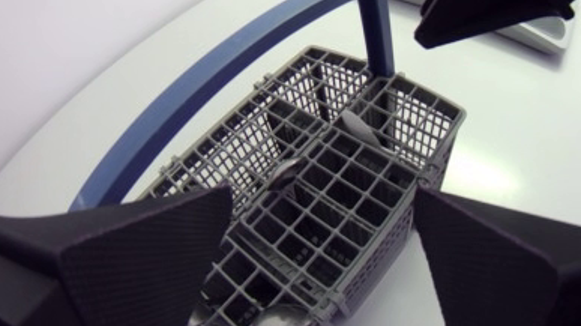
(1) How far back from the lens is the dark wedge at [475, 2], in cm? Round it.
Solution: 12cm
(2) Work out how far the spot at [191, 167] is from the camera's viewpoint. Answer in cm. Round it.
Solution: 24cm
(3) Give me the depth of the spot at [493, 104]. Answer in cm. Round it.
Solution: 35cm
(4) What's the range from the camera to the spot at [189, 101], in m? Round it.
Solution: 0.13m
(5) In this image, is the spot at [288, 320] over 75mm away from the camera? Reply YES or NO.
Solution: YES
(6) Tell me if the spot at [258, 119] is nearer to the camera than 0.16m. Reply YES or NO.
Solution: NO
